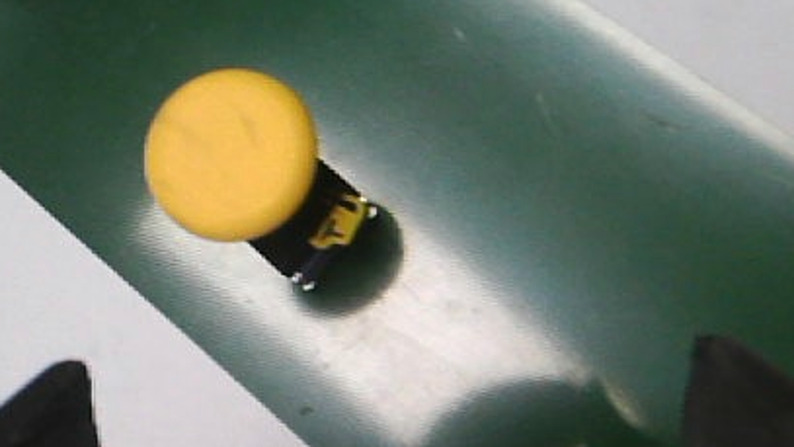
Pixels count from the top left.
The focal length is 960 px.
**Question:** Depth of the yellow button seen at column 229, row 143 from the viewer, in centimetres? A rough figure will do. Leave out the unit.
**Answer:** 16

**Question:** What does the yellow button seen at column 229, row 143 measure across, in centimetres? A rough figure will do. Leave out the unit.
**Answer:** 3

